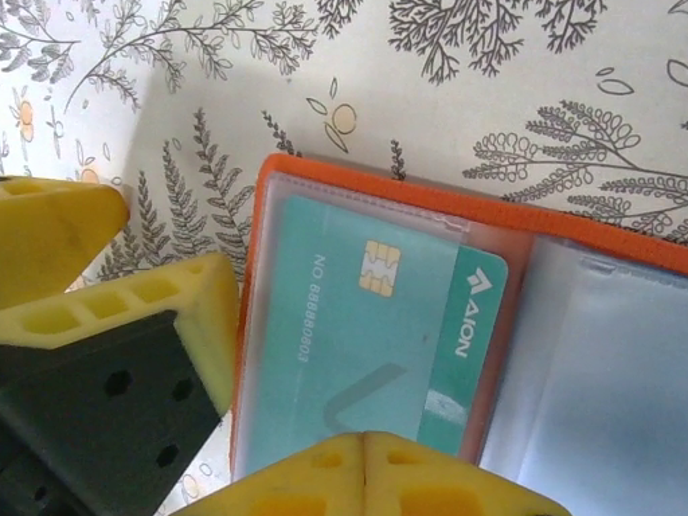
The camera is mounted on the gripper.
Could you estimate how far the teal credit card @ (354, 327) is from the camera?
The teal credit card @ (354, 327) lies at roughly 11.5 cm from the camera.
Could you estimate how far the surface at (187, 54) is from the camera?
The surface at (187, 54) lies at roughly 16.4 cm from the camera.
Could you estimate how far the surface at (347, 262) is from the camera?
The surface at (347, 262) lies at roughly 11.5 cm from the camera.
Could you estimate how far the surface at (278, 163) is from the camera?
The surface at (278, 163) lies at roughly 12.8 cm from the camera.
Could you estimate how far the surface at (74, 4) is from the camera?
The surface at (74, 4) lies at roughly 19.9 cm from the camera.
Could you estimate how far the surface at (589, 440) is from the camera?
The surface at (589, 440) lies at roughly 10.2 cm from the camera.
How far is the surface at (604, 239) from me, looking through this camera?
From where the picture was taken, the surface at (604, 239) is about 9.6 cm away.
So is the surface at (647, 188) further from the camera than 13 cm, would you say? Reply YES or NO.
NO
